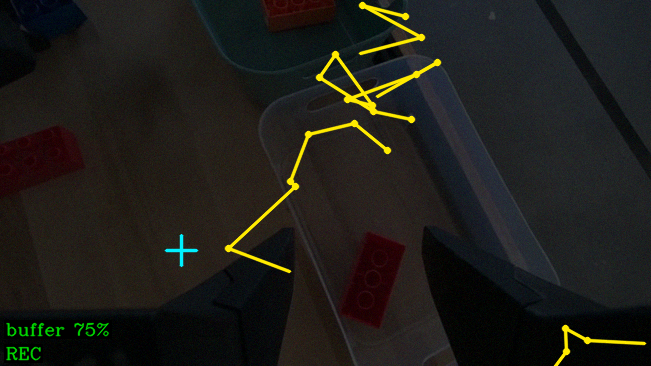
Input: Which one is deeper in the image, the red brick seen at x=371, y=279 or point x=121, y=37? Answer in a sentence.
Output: Point x=121, y=37 is further.
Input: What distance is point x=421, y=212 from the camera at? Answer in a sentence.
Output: The camera is 29.1 cm from point x=421, y=212.
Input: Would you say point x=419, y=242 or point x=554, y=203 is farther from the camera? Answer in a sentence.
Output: Point x=554, y=203 lies farther out.
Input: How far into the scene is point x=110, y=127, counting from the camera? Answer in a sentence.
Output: Point x=110, y=127 sits about 27.5 cm away.
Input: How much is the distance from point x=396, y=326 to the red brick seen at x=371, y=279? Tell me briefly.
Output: 5.4 cm
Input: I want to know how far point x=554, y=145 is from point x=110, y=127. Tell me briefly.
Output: About 128.5 cm, straight-line.
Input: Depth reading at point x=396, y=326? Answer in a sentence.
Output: I'd estimate 26.7 cm.
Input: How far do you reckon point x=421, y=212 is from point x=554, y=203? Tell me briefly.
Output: Looks like 101.5 cm.
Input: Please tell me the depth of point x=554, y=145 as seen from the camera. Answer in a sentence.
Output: It's 113.0 cm away.
